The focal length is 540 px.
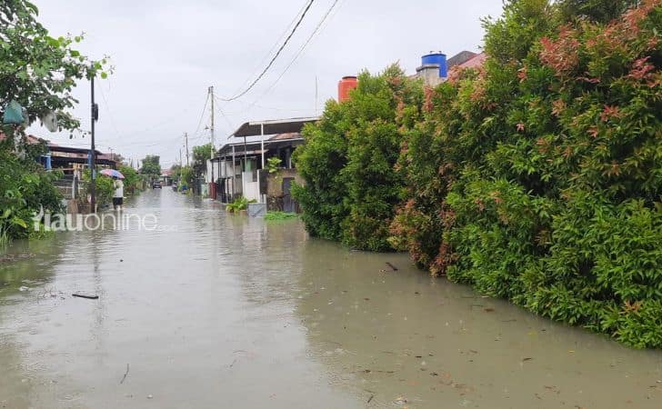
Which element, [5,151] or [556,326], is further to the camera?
[5,151]

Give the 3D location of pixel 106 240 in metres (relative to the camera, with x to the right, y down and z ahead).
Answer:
(-6.01, 0.96, 14.35)

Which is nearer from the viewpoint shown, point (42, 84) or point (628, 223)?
point (628, 223)

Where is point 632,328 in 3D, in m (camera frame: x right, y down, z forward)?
(2.62, 1.08, 4.64)

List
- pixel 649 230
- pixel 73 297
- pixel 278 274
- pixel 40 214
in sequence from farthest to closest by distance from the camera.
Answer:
pixel 40 214 > pixel 278 274 > pixel 73 297 > pixel 649 230

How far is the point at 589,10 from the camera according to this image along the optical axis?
5844mm

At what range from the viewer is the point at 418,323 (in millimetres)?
5754

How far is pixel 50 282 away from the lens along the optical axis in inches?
328

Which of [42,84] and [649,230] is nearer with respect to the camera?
[649,230]

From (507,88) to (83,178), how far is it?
91.0 feet

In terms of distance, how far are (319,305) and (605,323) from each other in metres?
3.17

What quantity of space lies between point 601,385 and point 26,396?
4207 millimetres

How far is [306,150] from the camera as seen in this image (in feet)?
43.5

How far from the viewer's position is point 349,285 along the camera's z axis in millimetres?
7797

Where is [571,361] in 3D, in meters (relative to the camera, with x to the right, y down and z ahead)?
(2.00, 1.31, 4.46)

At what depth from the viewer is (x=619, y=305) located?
493cm

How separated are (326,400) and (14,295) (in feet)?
18.2

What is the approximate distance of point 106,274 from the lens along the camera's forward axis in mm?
9039

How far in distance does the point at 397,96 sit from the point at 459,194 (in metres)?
4.32

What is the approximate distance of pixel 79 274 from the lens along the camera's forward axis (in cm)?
907

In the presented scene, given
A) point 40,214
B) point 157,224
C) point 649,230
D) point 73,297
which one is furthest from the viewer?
point 157,224

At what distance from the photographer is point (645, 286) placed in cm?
455

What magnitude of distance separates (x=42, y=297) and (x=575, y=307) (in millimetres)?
6573
